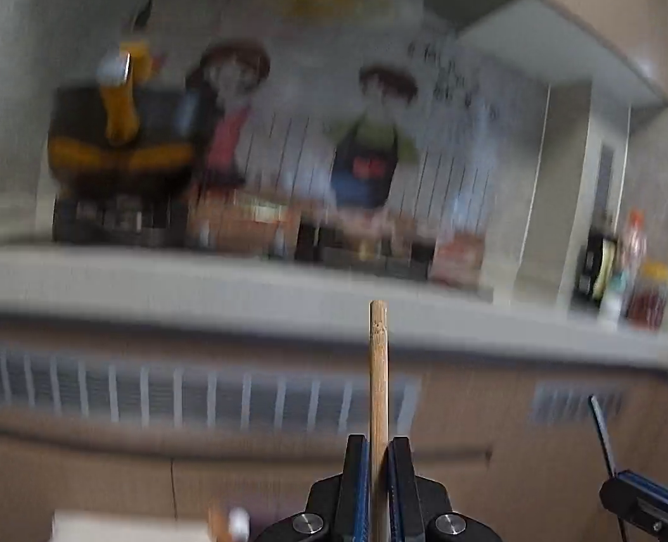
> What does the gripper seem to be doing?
It seems to be holding a wooden stick upright in a kitchen.
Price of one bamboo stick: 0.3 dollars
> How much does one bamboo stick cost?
0.3 dollars
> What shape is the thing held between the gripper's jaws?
It is long, thin and straight, like a rod.
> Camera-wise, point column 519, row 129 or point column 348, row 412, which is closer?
Point column 348, row 412.
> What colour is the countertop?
The countertop is white or light grey.
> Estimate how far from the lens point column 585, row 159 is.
0.896 m.
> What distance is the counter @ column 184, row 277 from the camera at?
0.341 m.
